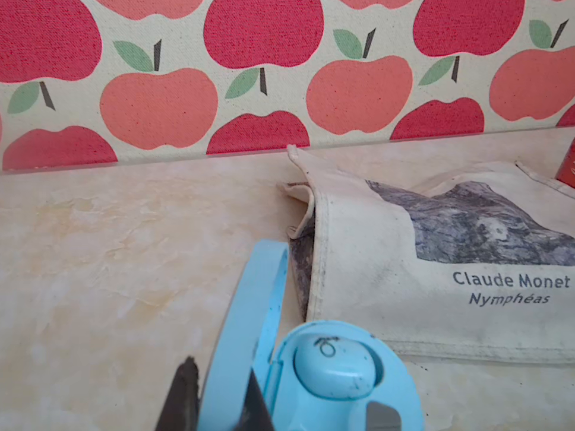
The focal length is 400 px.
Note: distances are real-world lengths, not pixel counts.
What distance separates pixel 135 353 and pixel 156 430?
0.342 meters

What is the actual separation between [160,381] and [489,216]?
0.358 meters

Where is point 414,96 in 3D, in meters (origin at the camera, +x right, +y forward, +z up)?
(0.216, 0.734, 0.201)

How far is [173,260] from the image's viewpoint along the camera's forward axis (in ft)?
1.535

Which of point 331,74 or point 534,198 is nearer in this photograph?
point 534,198

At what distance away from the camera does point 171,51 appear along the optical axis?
1.827 feet

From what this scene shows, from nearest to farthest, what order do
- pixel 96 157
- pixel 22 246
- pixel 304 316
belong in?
1. pixel 304 316
2. pixel 22 246
3. pixel 96 157

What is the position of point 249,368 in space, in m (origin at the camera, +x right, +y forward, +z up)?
(-0.008, 0.085, -0.028)

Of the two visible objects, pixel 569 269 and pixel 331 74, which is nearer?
pixel 569 269

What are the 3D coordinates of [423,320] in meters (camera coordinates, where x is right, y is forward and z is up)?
(0.119, 0.416, -0.086)

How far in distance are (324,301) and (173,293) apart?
0.526ft

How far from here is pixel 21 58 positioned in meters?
0.493

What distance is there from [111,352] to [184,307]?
81 millimetres

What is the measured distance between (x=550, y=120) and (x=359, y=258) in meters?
0.660

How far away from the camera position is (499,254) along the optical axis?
0.430m

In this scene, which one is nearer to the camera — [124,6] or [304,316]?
[304,316]

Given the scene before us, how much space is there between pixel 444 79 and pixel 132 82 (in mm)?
534

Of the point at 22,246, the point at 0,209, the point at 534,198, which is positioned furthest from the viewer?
the point at 534,198

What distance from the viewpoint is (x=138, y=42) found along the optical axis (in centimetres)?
53.3

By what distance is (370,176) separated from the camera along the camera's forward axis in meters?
0.642

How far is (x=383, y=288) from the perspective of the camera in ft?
1.316

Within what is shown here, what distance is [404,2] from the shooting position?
0.629m

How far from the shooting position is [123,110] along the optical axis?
584 millimetres
